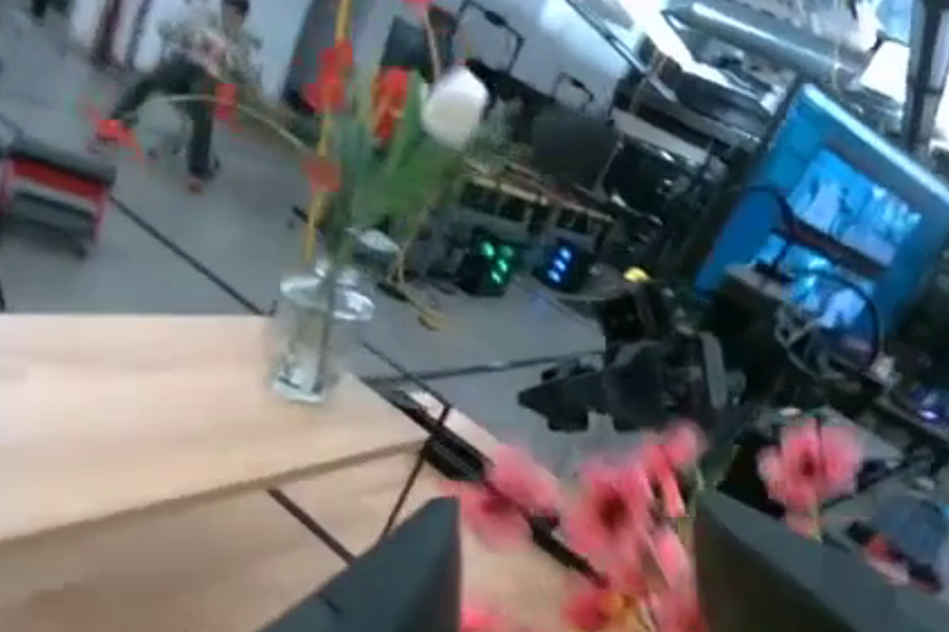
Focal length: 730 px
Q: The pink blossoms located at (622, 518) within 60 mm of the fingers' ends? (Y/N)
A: N
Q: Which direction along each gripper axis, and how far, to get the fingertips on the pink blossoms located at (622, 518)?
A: 24 mm to the right, 52 mm down, 90 mm forward
